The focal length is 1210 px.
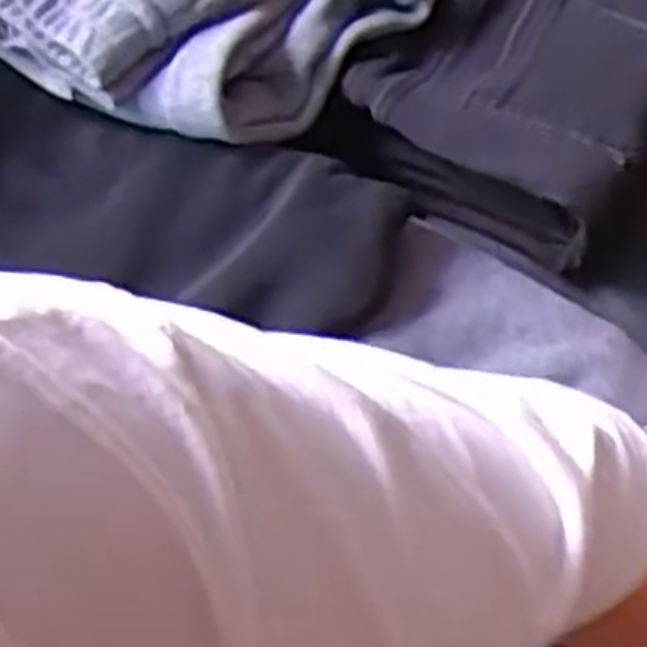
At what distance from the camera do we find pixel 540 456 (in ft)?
1.048

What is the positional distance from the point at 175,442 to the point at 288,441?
0.031m

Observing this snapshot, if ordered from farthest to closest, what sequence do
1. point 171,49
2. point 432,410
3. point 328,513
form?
point 171,49, point 432,410, point 328,513

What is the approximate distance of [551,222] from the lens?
64.6 cm

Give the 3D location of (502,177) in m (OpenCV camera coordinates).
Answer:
(0.093, -0.076, 0.622)

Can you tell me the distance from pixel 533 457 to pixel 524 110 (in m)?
0.367

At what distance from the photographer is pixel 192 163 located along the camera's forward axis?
0.643 m

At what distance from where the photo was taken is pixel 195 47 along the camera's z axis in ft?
2.025

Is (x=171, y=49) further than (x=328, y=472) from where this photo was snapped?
Yes

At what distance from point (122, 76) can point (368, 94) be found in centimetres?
13.2

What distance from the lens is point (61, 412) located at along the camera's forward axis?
231mm

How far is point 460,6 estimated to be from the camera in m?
0.701

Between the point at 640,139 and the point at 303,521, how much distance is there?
457mm

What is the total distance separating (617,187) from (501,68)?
0.094m

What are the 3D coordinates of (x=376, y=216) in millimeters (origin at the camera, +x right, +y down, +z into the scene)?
(26, -53, 596)

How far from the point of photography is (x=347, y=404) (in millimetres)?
292

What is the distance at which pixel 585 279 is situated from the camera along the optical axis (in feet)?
2.136

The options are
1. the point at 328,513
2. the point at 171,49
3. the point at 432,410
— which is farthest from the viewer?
the point at 171,49

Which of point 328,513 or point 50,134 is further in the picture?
point 50,134

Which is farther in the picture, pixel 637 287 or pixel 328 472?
pixel 637 287

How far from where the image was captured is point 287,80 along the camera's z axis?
651 mm

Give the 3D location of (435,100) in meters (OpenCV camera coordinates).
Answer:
(0.061, -0.122, 0.658)

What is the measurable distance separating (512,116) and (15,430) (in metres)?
0.468
